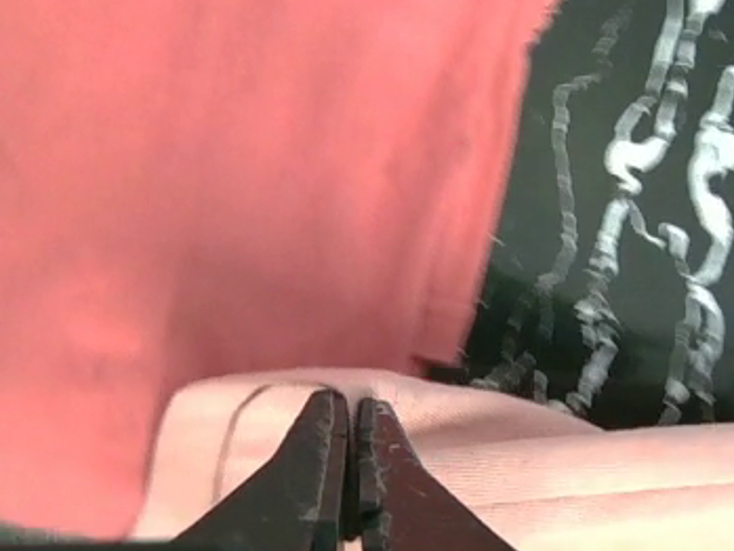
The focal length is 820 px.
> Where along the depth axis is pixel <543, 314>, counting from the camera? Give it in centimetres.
29.1 centimetres.
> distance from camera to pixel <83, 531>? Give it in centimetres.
21.7 centimetres.
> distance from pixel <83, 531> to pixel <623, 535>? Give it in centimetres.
14.8 centimetres.
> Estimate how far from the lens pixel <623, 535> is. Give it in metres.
0.225 metres.
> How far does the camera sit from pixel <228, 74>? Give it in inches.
8.8 inches.
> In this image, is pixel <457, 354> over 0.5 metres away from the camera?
No.
